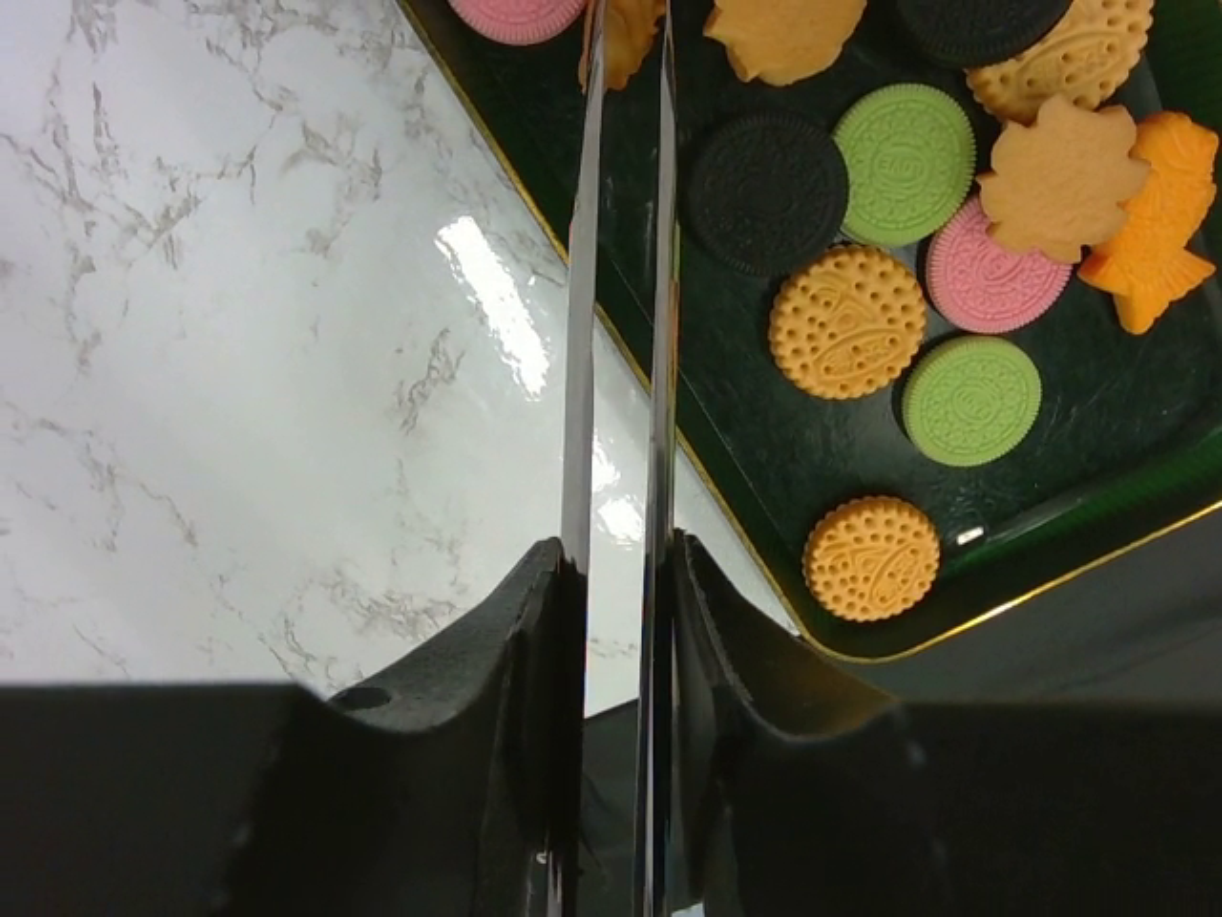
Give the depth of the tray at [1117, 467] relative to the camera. 26.3 cm
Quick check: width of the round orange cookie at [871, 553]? 4.7 cm
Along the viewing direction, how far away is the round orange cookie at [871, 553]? 26.2 cm
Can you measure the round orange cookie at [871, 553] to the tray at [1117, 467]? 9.3 cm
